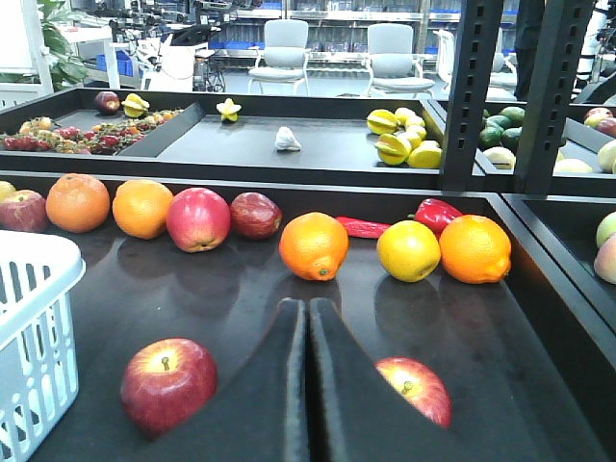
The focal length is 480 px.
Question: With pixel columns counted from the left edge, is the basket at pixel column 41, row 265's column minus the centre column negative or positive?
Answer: Negative.

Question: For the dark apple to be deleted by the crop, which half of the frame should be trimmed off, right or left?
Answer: Left.

